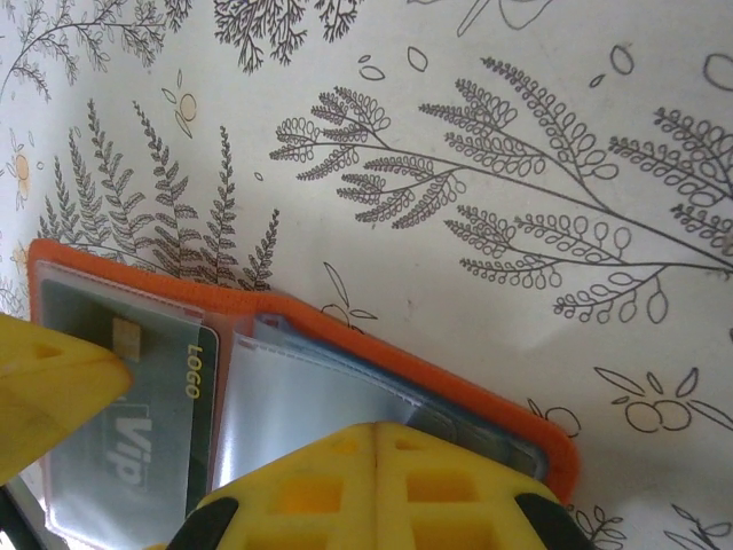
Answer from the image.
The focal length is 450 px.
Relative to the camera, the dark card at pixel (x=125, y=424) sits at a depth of 12 centimetres.
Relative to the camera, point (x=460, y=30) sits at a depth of 8 centimetres.
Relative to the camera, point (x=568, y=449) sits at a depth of 8 centimetres.
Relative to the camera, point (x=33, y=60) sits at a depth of 17 centimetres.
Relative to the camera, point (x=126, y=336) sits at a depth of 11 centimetres.
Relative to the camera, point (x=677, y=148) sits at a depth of 6 centimetres.
